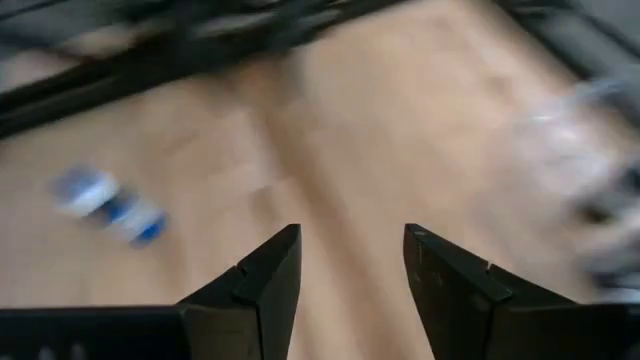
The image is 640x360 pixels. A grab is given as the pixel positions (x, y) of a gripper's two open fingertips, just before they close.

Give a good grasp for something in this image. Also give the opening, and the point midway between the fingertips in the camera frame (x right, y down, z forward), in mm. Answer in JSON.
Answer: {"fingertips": [[93, 169], [105, 232]], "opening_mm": 74, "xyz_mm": [-209, 16, 296]}

